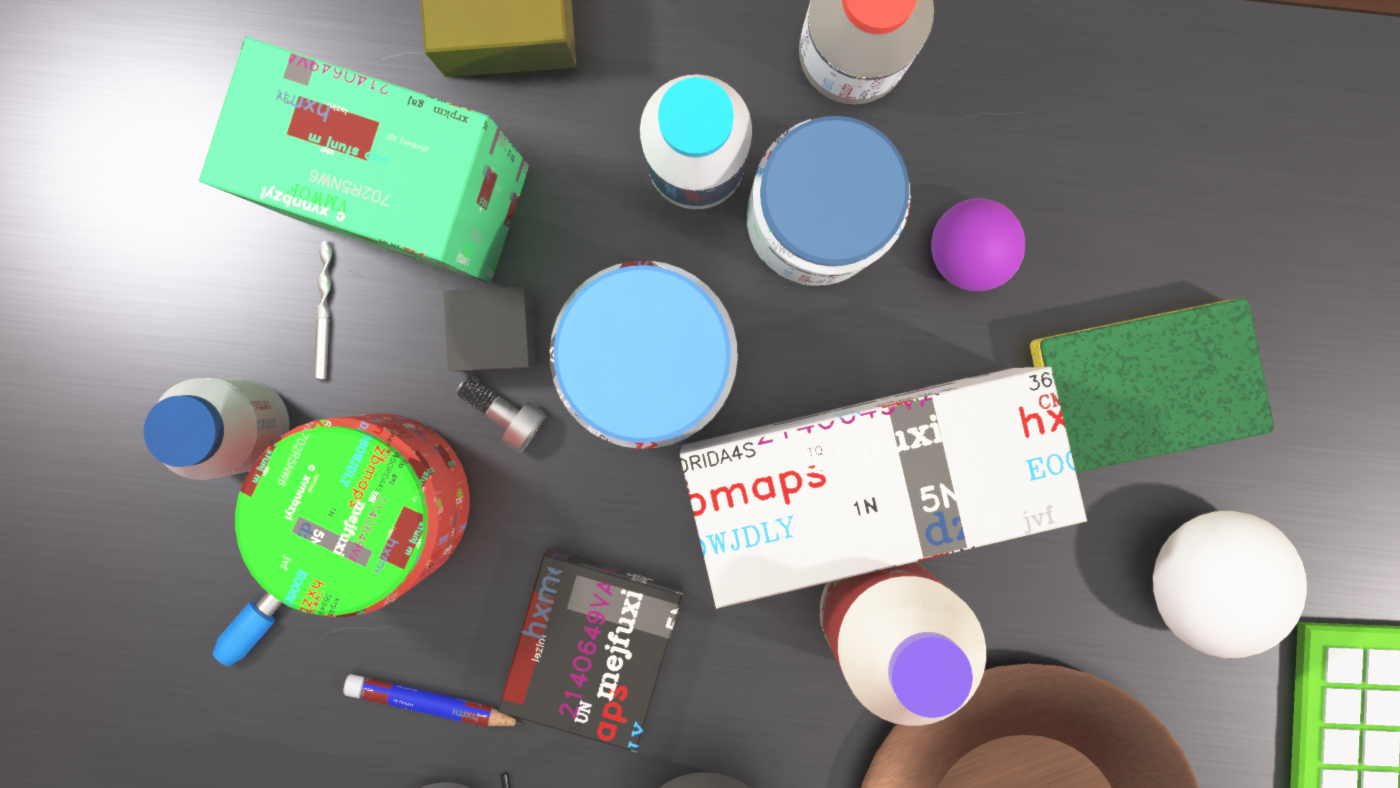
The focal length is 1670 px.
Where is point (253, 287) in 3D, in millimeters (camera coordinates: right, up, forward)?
(-212, 51, 792)

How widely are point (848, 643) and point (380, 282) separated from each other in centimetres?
28.9

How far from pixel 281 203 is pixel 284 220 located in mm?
158

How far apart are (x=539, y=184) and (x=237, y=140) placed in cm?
18.3

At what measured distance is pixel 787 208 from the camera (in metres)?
0.674

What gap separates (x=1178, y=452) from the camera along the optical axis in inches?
31.23

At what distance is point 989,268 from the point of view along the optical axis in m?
0.753

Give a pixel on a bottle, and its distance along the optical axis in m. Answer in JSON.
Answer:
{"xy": [904, 643], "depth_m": 0.624}

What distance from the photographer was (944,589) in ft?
2.197

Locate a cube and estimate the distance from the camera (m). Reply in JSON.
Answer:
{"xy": [489, 328], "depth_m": 0.756}

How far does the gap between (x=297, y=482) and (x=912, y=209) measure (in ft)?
1.031

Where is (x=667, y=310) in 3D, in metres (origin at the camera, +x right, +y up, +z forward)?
(-0.013, 0.035, 0.692)

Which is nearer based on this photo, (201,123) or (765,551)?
(765,551)

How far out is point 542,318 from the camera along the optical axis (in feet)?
2.600

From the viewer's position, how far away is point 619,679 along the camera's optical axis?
0.768 metres

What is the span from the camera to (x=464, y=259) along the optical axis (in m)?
0.692

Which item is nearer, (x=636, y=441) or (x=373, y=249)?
(x=636, y=441)

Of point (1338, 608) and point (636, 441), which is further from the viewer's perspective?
point (1338, 608)

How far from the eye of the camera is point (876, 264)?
2.599ft
